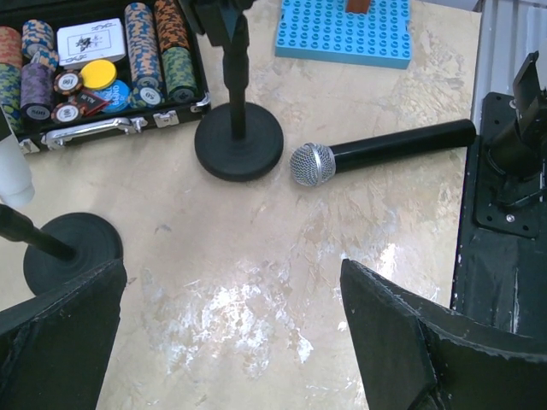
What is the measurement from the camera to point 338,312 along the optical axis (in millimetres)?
401

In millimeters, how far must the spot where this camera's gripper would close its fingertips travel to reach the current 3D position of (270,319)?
266

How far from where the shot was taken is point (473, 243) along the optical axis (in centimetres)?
43.4

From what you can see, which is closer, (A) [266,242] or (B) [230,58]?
(B) [230,58]

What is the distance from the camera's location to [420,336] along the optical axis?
81 mm

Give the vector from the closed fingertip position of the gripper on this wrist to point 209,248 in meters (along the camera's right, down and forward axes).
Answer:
(-0.058, 0.025, 0.276)

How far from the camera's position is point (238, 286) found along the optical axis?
407 mm

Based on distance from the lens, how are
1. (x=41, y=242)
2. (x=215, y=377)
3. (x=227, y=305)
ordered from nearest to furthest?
1. (x=41, y=242)
2. (x=215, y=377)
3. (x=227, y=305)

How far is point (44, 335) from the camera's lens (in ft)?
0.275

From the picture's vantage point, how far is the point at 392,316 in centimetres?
9.6

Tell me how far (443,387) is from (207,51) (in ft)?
1.809

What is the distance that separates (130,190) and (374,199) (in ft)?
0.990

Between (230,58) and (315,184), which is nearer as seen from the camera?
(230,58)

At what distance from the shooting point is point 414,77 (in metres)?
0.534

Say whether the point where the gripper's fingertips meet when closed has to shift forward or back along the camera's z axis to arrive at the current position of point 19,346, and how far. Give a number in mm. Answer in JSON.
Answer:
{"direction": "back", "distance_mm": 73}

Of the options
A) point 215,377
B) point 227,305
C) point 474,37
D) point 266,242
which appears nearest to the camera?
point 215,377

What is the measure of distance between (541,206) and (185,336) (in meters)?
0.438

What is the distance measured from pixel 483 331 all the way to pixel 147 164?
17.40 inches

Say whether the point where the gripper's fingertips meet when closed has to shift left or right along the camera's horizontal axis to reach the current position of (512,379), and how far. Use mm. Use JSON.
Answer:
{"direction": "right", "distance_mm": 51}

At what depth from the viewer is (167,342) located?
380mm

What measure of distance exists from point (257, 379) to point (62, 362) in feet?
1.024

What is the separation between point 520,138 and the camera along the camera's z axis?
0.404m

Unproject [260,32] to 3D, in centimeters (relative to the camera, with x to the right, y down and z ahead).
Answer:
(-2.1, -26.3, 55.9)

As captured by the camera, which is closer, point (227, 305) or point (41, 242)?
point (41, 242)

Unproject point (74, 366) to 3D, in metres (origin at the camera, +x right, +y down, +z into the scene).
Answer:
(-0.056, 0.046, 0.099)

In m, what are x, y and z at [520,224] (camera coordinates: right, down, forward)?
(0.284, 0.022, 0.437)

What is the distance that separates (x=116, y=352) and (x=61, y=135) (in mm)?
251
